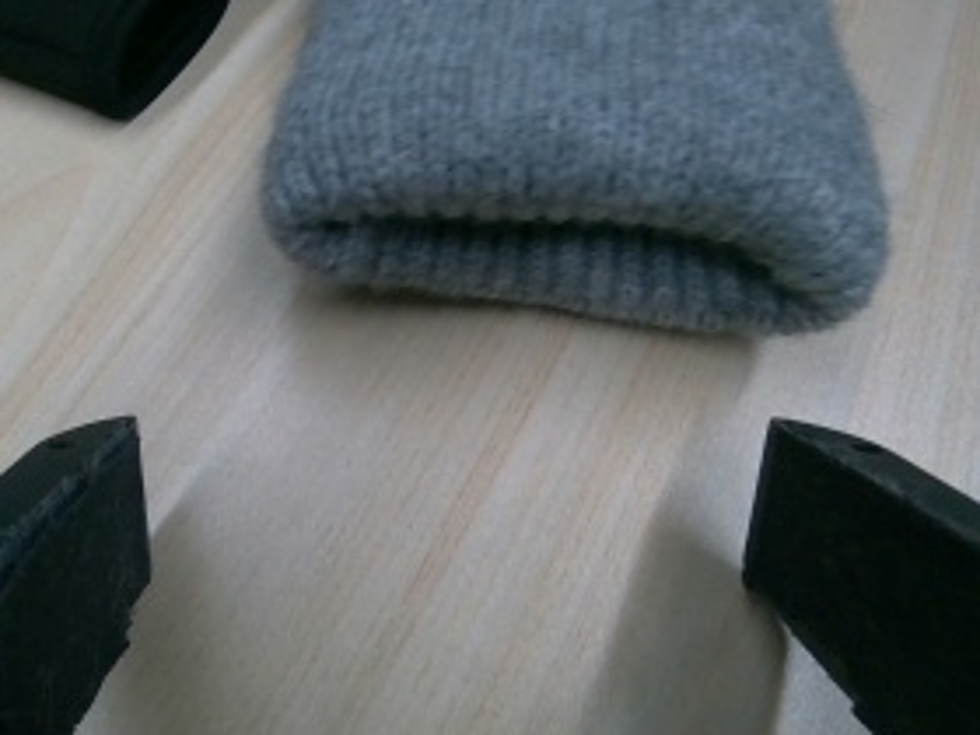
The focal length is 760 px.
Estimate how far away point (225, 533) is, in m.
0.107
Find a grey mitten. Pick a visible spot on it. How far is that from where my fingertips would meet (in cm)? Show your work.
Where the fingertips would meet: at (446, 463), depth ≈ 11.4 cm
Grey mitten: at (589, 155), depth ≈ 9.3 cm
Forward = object depth − fingertip depth = 9.3 − 11.4 = -2.1 cm
Right of the fingertips ≈ 1.6 cm
Down from the fingertips ≈ -3.9 cm
Straight-line distance = √(forward² + right² + down²) = √((-2.1)² + 1.6² + (-3.9)²) = 4.7 cm
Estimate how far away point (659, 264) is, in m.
0.109
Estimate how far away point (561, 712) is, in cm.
9.7
